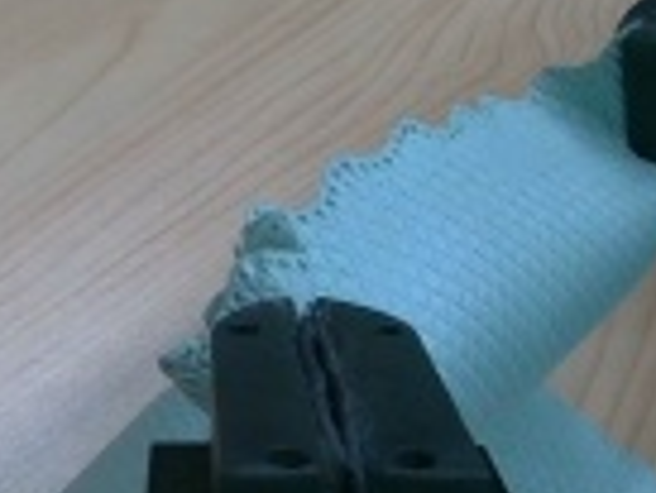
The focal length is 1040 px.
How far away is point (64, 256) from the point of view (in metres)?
0.21

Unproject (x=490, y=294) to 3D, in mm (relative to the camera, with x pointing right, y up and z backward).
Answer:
(20, -6, -137)

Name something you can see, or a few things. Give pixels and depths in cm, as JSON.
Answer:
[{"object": "cloth", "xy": [524, 236], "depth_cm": 14.5}]

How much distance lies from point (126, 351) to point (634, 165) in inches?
3.90

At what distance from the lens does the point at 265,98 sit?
27.1 cm

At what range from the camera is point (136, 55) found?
267 mm

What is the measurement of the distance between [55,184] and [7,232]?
0.73 inches

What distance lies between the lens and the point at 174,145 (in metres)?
0.25

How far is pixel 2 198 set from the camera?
22.1 cm

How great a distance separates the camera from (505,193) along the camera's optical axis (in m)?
0.15

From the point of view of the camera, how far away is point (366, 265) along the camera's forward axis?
5.05 inches

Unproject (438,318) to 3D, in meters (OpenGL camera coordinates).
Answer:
(0.013, -0.009, -0.130)

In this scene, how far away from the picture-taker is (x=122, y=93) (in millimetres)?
255
